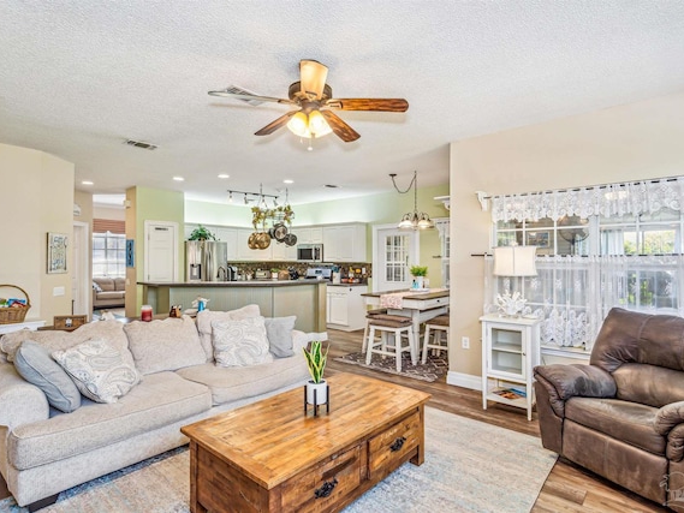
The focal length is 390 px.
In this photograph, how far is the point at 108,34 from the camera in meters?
2.26

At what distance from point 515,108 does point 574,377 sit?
221 centimetres

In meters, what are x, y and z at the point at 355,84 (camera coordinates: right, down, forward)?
(0.10, -1.26, 2.87)

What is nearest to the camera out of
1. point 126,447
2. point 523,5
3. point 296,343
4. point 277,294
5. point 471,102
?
point 523,5

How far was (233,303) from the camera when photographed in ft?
19.6

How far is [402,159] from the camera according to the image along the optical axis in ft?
16.5

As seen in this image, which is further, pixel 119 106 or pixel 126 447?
pixel 119 106

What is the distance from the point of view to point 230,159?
16.6 feet

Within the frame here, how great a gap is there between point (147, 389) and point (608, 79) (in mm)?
3944

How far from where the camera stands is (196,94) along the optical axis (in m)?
3.09

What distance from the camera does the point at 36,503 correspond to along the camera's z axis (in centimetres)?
210

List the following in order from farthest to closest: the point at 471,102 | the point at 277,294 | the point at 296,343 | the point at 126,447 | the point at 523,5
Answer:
the point at 277,294, the point at 296,343, the point at 471,102, the point at 126,447, the point at 523,5

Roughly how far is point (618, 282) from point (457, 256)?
1467mm

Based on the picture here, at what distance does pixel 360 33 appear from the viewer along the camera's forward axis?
7.32 ft

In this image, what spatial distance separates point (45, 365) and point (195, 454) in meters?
1.12

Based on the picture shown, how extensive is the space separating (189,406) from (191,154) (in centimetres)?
320

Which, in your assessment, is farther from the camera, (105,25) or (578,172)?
(578,172)

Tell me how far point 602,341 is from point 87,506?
3.49m

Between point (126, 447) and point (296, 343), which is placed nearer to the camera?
point (126, 447)

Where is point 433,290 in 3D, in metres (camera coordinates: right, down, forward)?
(1.45, 0.53, 6.21)

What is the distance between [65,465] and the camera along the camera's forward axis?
2.19 m

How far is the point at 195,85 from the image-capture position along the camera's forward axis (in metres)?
2.94

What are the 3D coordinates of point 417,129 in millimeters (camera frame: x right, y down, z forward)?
(747, -1256, 3868)
